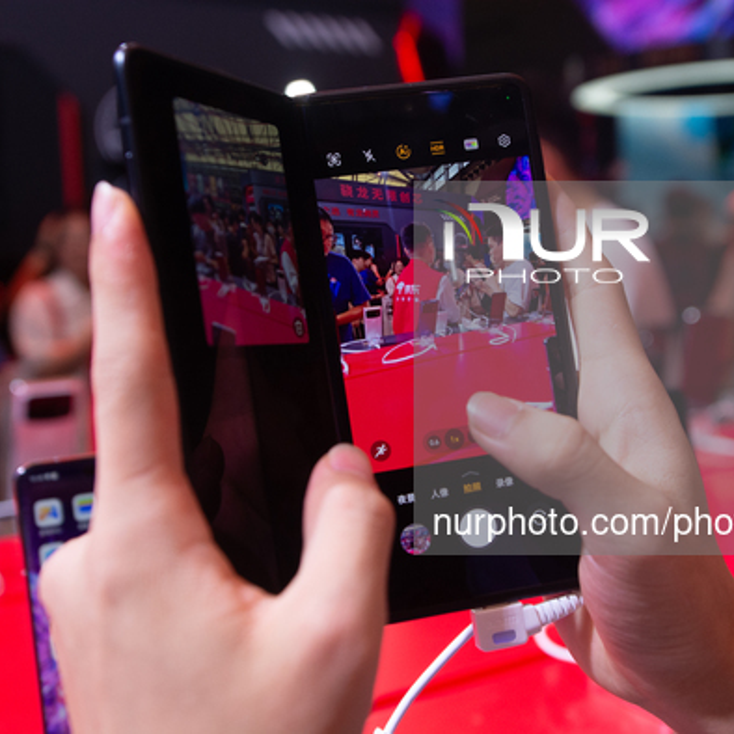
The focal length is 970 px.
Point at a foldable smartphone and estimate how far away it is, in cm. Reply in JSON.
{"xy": [306, 297], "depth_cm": 26.4}
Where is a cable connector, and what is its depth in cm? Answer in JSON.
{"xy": [518, 621], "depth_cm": 28.4}
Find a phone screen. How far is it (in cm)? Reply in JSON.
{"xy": [438, 317], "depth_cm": 28.0}
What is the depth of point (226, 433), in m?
0.23
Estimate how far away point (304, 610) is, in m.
0.19
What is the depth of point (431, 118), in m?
0.29
